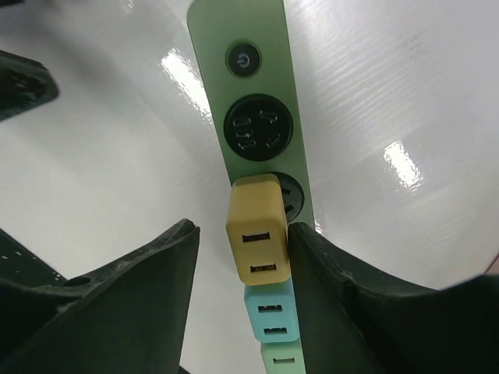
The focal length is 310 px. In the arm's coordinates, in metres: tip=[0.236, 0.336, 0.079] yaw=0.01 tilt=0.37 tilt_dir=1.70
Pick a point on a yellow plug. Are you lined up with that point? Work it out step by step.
Yellow plug: pixel (257, 222)
Going straight down, the gripper lands at: (242, 222)
Error right in the picture ≈ 0.007 m
Error up in the picture ≈ 0.008 m
Picture right, in the arm's axes = (cos(yaw), sin(yaw)) = (cos(0.01), sin(0.01)) = (1.000, 0.010)
Picture up, in the arm's axes = (-sin(yaw), cos(yaw)) = (-0.010, 1.000)
Move = error right × picture right + error up × picture up = 0.007 × (1.000, 0.010) + 0.008 × (-0.010, 1.000) = (0.007, 0.008) m
Goal = tip + move = (0.236, 0.336) + (0.007, 0.008) = (0.243, 0.344) m
Length of the move = √(0.007² + 0.008²) = 0.011 m
Lined up (within 0.02 m)? 0.011 < 0.02, so yes
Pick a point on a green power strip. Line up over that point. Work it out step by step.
Green power strip: pixel (209, 31)
Going straight down, the gripper lands at: (242, 222)
Error right in the picture ≈ -0.017 m
Error up in the picture ≈ 0.082 m
Picture right, in the arm's axes = (cos(yaw), sin(yaw)) = (cos(0.01), sin(0.01)) = (1.000, 0.010)
Picture up, in the arm's axes = (-sin(yaw), cos(yaw)) = (-0.010, 1.000)
Move = error right × picture right + error up × picture up = -0.017 × (1.000, 0.010) + 0.082 × (-0.010, 1.000) = (-0.018, 0.082) m
Goal = tip + move = (0.236, 0.336) + (-0.018, 0.082) = (0.218, 0.418) m
Length of the move = √((-0.018)² + 0.082²) = 0.084 m
Lined up before the move (within 0.02 m)? 0.084 ≥ 0.02, so no
